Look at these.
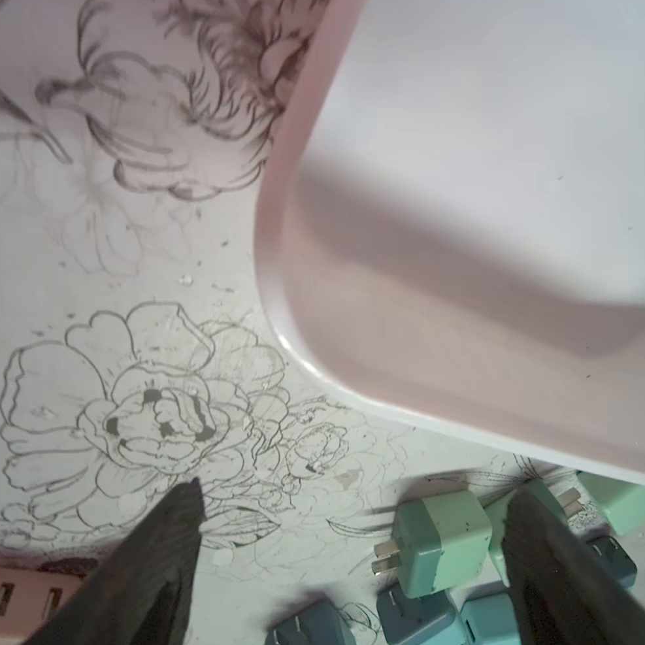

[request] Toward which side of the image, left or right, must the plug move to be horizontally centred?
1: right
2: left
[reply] 2
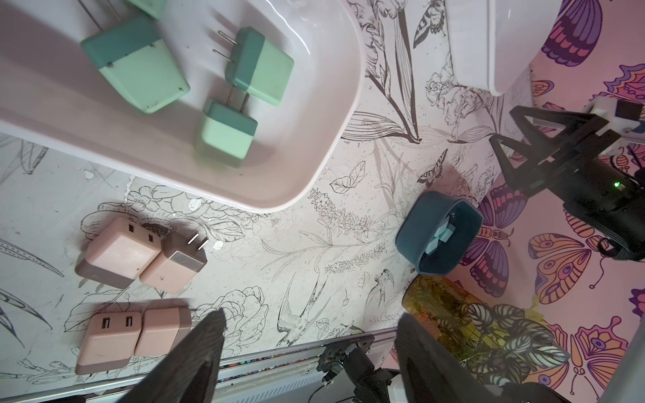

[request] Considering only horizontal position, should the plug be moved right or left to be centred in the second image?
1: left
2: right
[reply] 2
